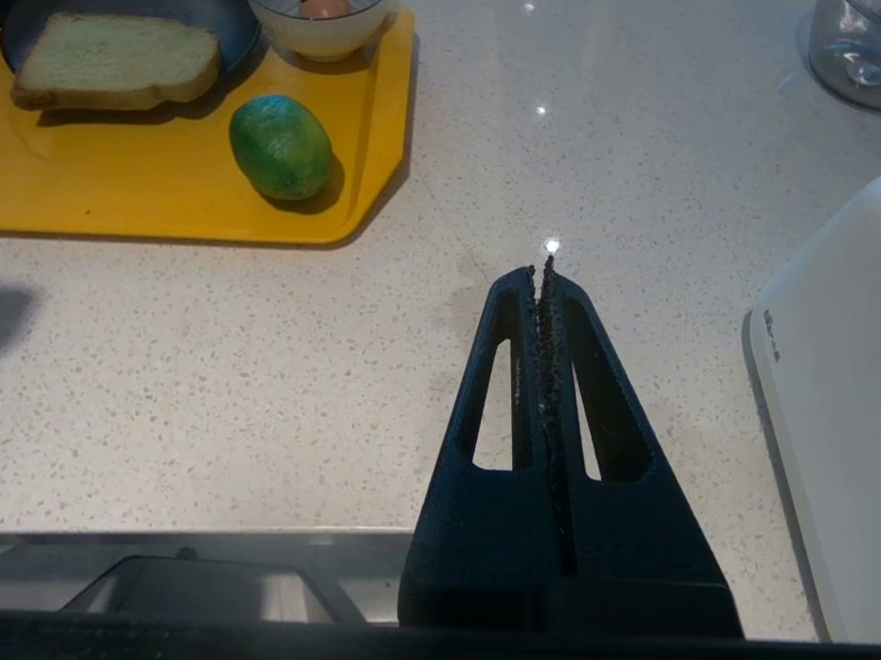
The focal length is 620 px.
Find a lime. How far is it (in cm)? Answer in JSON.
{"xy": [277, 133], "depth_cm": 38.9}
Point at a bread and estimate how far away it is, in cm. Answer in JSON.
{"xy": [108, 62], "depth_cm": 45.0}
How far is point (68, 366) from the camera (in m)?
0.363
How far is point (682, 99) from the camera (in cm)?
50.1
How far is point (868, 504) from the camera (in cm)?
27.3
